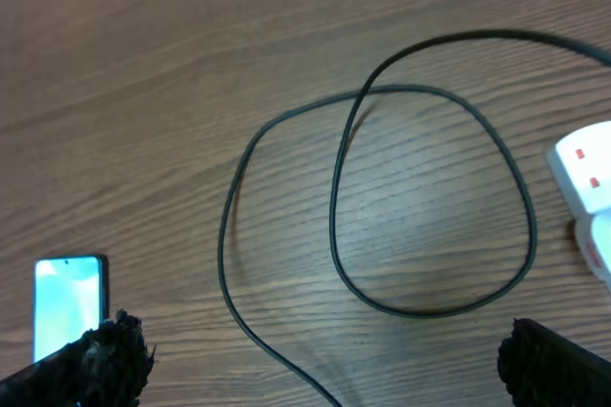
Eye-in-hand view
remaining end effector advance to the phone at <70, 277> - 212 millimeters
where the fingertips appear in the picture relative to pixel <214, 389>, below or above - Above
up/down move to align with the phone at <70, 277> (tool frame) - 139 millimeters down
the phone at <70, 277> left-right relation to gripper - Left
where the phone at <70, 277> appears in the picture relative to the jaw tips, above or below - Above
